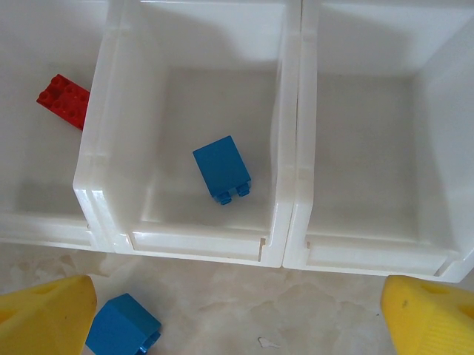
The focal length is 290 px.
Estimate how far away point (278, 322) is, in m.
0.23
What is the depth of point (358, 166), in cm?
24.4
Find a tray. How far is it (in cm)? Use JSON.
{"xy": [290, 111], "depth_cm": 17.5}
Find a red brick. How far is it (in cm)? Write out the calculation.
Pixel: (65, 100)
Edges: (58, 115), (78, 85)
Span in the image = sqrt((78 - 58)**2 + (115 - 85)**2) = 36 px
Real span ~ 3.1 cm
Distance from the camera = focal length * real span / span in the image = 290 * 3.1 / 36 = 25.0 cm
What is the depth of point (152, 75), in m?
0.23
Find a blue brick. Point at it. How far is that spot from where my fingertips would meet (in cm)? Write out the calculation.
Where the fingertips would meet: at (239, 290), depth ~ 9.3 cm
Blue brick: at (222, 171), depth ~ 21.7 cm
Ahead = object depth - fingertip depth = 21.7 - 9.3 = 12.4 cm
Right of the fingertips ~ -1.1 cm
Down from the fingertips ~ -4.2 cm
Distance = sqrt(ahead**2 + right**2 + down**2) = sqrt(12.4**2 + (-1.1)**2 + (-4.2)**2) = 13.1 cm
